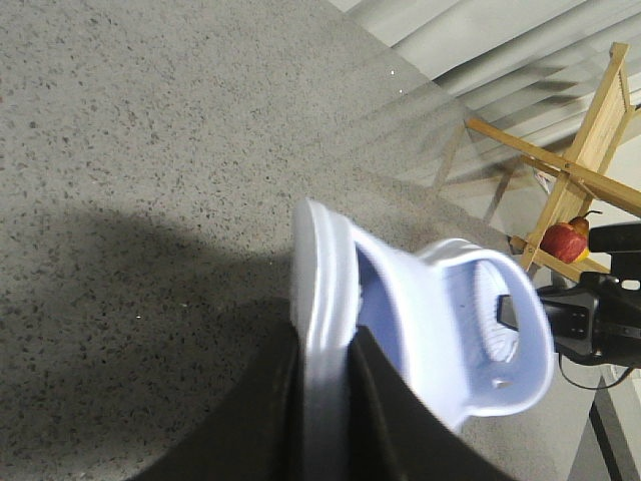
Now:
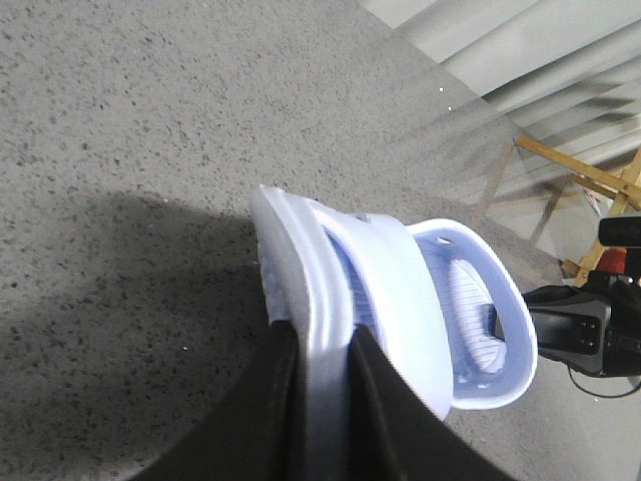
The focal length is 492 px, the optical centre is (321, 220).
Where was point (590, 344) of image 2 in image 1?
moved
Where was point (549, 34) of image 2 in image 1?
[494, 19]
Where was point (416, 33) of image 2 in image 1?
[366, 17]
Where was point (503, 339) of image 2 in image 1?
moved
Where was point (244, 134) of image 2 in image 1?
[194, 114]
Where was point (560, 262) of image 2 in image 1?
[508, 238]
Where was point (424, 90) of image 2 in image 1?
[375, 73]
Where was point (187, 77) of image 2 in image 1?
[134, 58]
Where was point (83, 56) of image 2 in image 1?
[28, 37]
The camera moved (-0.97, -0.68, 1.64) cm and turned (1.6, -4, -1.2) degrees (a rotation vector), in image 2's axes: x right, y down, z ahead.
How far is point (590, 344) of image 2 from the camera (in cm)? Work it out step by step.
Same point in image 1: it moved, so can't triangulate
Depth ≈ 32.7 cm
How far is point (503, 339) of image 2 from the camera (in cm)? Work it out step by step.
Same point in image 1: it moved, so can't triangulate
Depth ≈ 26.6 cm
